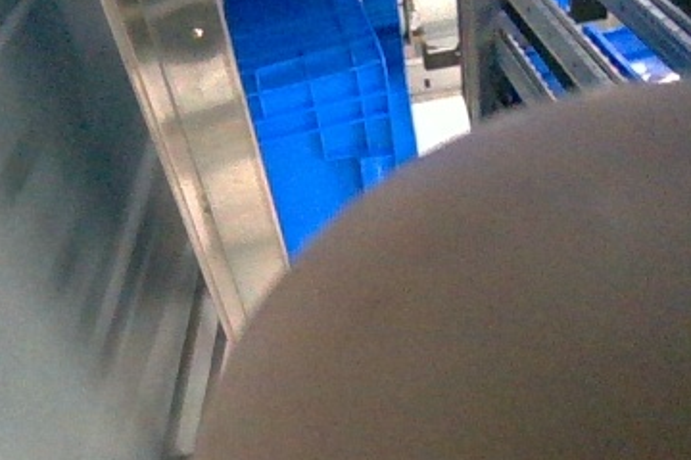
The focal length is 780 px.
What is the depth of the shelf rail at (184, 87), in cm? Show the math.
True size ≈ 9.8 cm
Edge pixels: (141, 103), (237, 70)
Size in the image = √((237 - 141)² + (103 - 70)²) = 102 px
Distance from the camera = focal length · true size / size in the image = 780 · 9.8 / 102 = 74.9 cm
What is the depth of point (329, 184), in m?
0.925
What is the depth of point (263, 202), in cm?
85.0
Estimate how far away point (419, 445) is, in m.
0.070
